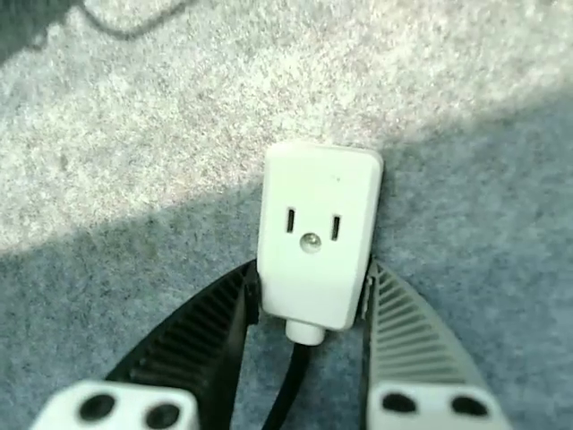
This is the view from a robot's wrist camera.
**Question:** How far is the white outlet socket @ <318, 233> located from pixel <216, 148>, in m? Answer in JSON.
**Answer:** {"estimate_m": 0.051}

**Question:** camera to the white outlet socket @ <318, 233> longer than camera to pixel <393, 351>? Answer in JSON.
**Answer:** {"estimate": true}

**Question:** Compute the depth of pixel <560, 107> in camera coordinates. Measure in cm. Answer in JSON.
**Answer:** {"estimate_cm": 10.6}

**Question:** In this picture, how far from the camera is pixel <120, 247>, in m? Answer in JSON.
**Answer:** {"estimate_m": 0.161}

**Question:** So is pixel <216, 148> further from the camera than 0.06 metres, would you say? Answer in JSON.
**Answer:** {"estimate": true}

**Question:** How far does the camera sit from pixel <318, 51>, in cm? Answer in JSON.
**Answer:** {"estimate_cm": 12.3}

